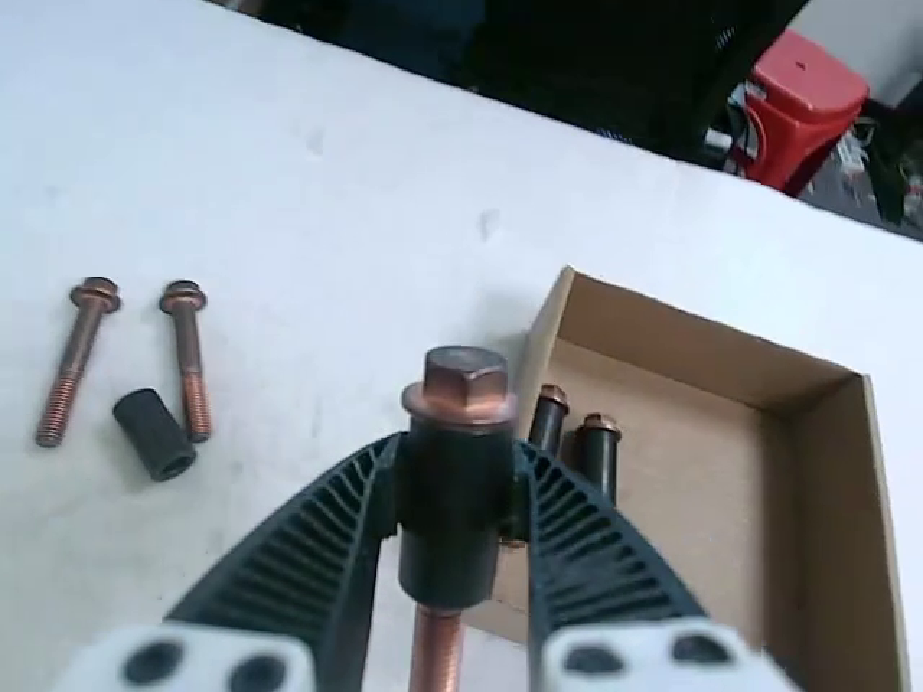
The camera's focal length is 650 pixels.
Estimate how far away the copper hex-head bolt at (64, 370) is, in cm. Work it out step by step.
Real size ~ 7.5 cm
Edges: (36, 436), (104, 278)
Apparent size = sqrt((104 - 36)**2 + (436 - 278)**2) = 172 px
Depth = focal length * real size / apparent size = 650 * 7.5 / 172 = 28.3 cm
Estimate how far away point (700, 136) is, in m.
0.706
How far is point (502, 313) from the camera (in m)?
0.351
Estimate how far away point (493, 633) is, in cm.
25.3
